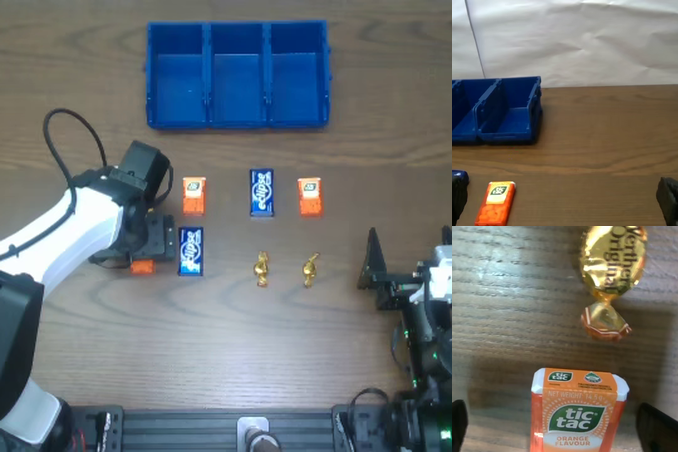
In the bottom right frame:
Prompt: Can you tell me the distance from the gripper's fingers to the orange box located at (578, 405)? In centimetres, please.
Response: 2.1

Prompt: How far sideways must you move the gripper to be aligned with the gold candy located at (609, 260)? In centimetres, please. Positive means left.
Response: -2.0

